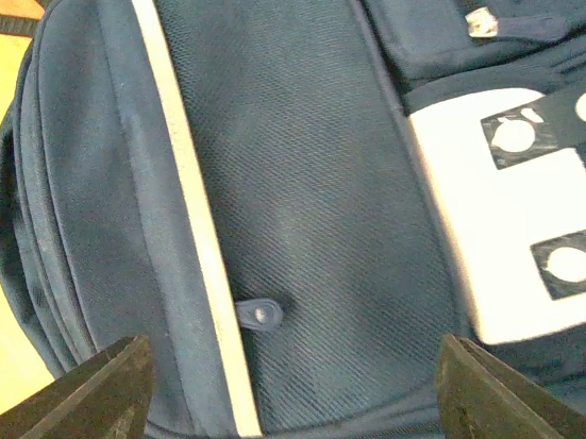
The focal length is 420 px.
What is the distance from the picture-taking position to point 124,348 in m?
0.085

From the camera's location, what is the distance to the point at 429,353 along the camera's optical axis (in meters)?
0.169

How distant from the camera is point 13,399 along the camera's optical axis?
0.934ft

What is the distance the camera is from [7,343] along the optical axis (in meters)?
0.295

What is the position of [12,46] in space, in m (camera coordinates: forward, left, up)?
(0.360, 0.249, 0.154)

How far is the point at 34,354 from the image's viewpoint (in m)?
0.290

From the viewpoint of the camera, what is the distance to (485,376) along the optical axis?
0.073 meters

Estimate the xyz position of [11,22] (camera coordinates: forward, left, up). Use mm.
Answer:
(206, 143, 100)

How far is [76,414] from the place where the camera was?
0.063m

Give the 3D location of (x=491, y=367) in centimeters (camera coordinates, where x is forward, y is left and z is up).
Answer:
(7.7, -3.6, -2.7)

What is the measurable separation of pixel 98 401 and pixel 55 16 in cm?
21.2

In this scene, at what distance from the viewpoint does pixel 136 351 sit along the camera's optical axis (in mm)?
86

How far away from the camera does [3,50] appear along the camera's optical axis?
36.0 centimetres

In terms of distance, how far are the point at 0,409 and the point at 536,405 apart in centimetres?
34.0
